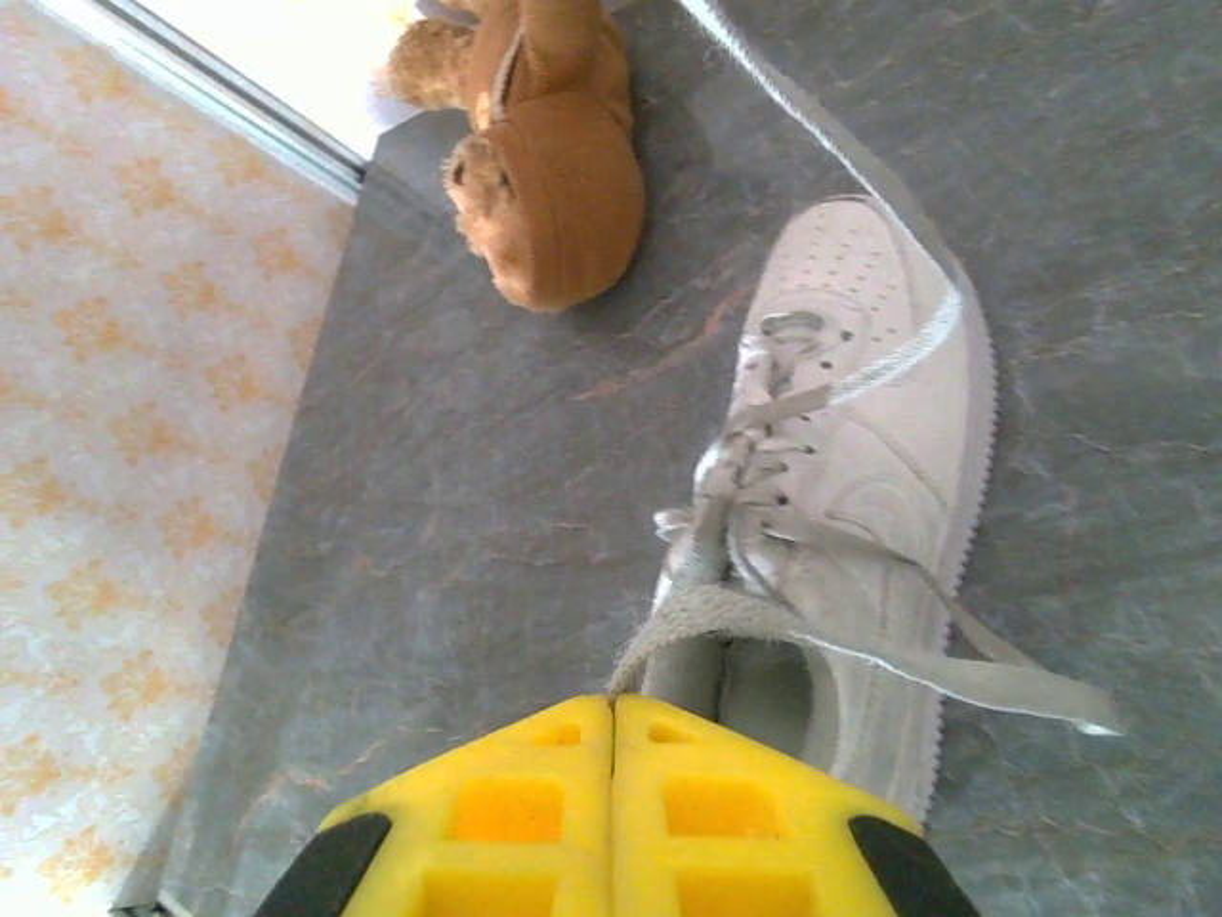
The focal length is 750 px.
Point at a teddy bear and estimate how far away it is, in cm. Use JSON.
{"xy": [545, 182], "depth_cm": 40.2}
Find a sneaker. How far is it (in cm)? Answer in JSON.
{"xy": [867, 501], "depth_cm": 25.1}
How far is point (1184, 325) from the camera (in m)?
0.27
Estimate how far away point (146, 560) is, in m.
0.66
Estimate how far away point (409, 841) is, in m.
0.06
